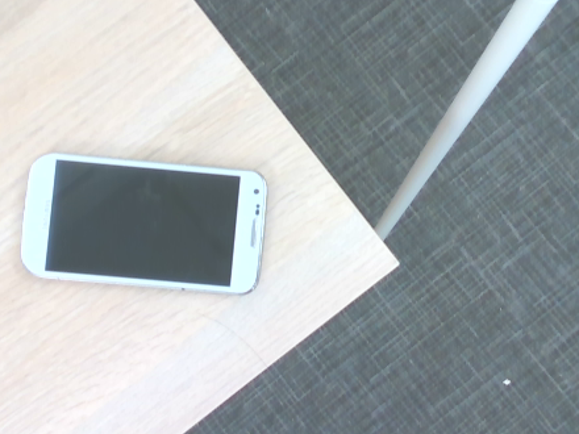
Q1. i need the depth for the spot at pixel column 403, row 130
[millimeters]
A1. roughly 1190 millimetres

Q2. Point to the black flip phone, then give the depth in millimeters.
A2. I'd need a view that shows the black flip phone, and this one doesn't.

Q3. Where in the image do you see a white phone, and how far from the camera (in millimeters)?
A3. column 144, row 221, 437 millimetres

